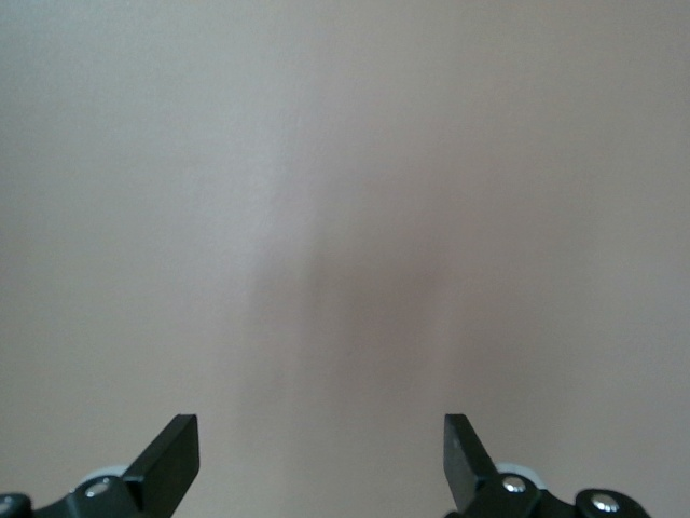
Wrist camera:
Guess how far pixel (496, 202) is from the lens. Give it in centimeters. 30.5 cm
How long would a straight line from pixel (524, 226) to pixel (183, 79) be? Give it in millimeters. 261 mm
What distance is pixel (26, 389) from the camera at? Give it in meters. 0.298 m
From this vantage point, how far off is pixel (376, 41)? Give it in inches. 11.4 in
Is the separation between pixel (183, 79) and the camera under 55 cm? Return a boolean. true
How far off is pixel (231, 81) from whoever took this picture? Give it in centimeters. 28.3 cm
